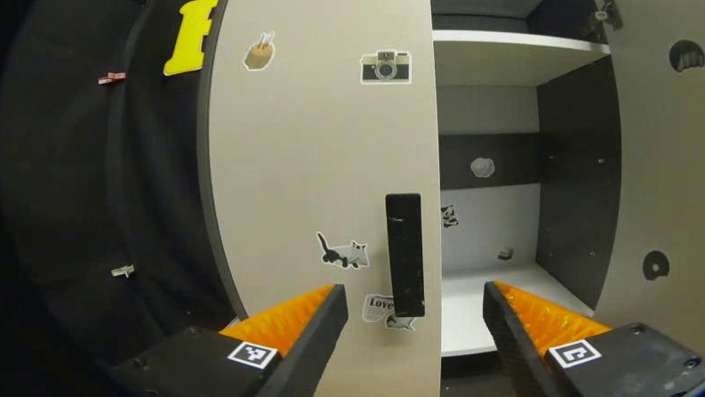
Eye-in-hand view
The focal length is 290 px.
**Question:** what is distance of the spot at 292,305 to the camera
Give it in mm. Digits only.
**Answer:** 134

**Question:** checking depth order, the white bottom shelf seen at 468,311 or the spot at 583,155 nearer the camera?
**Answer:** spot at 583,155

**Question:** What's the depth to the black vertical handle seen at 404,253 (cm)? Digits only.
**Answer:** 25.1

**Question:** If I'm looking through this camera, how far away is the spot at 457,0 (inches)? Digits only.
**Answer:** 14.9

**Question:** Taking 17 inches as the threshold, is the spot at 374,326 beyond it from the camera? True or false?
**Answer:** false

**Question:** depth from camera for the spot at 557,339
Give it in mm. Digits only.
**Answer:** 75

